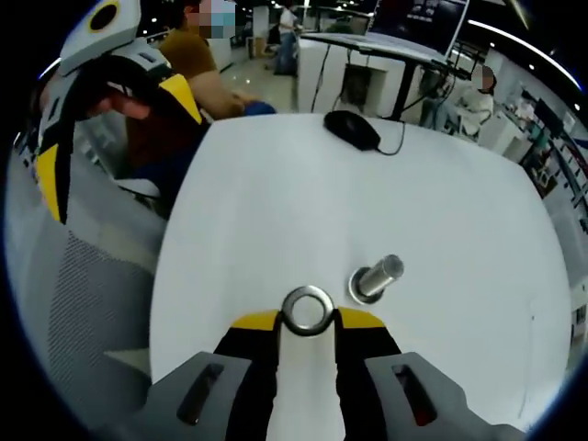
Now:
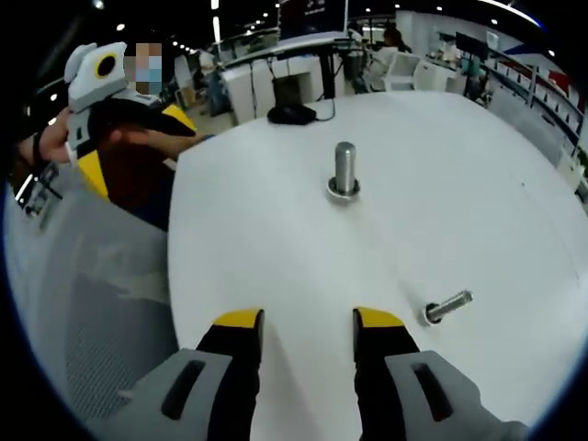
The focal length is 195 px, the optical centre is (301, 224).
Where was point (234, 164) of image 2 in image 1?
[263, 171]
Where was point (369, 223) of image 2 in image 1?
hidden
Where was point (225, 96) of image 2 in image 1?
[294, 60]
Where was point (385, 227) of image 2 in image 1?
hidden
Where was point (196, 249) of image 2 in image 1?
[187, 270]
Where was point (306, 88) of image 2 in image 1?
[377, 84]
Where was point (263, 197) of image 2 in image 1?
[277, 242]
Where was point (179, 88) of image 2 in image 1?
[252, 36]
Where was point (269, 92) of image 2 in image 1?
[339, 74]
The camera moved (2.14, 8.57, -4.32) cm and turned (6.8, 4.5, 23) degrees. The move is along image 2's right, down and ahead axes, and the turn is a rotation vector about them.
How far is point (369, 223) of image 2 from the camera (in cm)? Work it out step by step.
In image 1: hidden, so can't triangulate
Estimated depth ~ 19.2 cm
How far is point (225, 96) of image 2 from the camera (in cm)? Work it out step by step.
In image 1: (294, 60)
Lens distortion: too large to triangulate
Estimated depth ~ 280.0 cm
